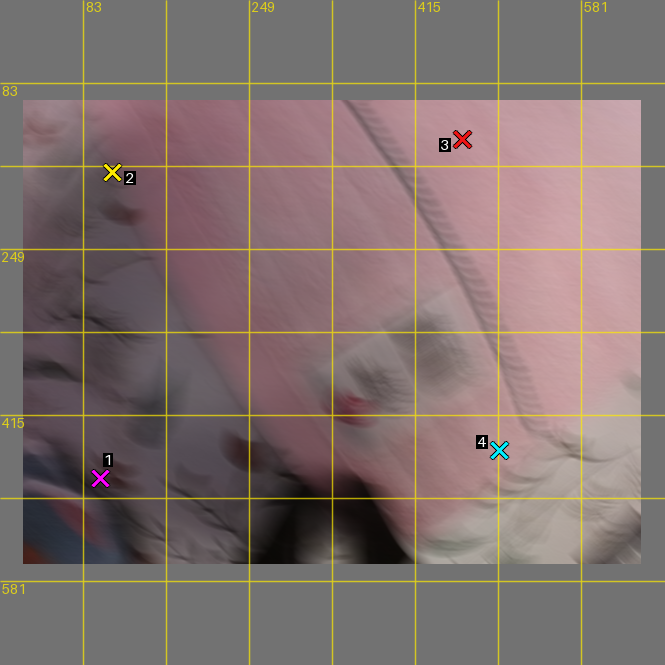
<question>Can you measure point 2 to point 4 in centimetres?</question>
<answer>15.7 cm</answer>
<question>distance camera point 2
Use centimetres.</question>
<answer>8.4 cm</answer>
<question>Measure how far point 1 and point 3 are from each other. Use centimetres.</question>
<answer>17.2 cm</answer>
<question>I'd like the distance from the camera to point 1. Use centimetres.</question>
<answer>9.5 cm</answer>
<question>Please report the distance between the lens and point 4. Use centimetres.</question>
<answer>9.4 cm</answer>
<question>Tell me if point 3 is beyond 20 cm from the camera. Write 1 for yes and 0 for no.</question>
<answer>0</answer>
